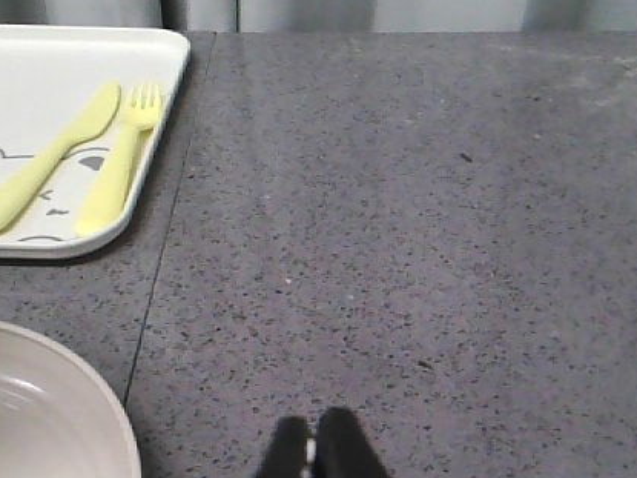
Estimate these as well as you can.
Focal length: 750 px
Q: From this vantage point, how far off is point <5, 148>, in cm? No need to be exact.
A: approximately 45 cm
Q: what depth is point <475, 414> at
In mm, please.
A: approximately 300 mm
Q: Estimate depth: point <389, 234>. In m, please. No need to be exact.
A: approximately 0.40 m
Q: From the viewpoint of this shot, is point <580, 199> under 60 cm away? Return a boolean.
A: true
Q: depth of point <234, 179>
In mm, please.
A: approximately 437 mm
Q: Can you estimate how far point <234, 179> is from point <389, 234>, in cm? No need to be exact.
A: approximately 10 cm
